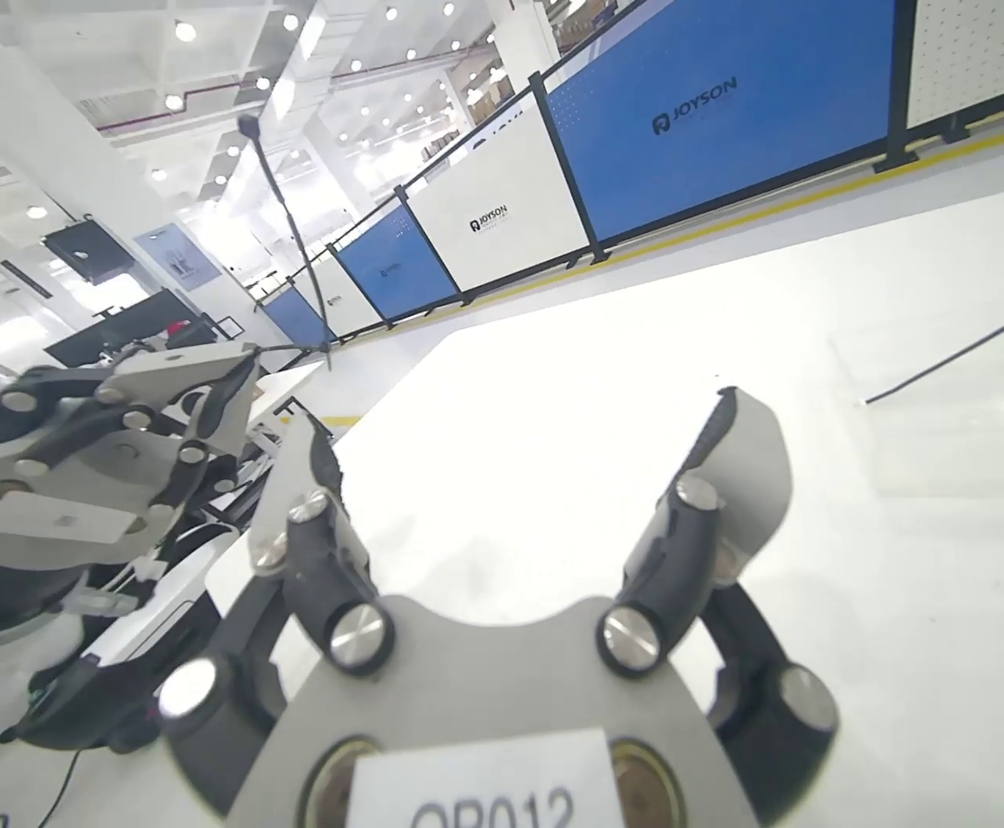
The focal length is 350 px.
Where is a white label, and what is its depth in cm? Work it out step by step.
Location: (555, 780)
Opposite edges: (354, 778), (613, 778)
Size in the image = 613 - 354 = 259 px
Physical size: about 3.4 cm
Depth = focal length * physical size / size in the image = 350 * 3.4 / 259 = 4.6 cm
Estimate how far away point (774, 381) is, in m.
0.271
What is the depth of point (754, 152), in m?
1.584
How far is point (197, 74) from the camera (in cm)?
351.4
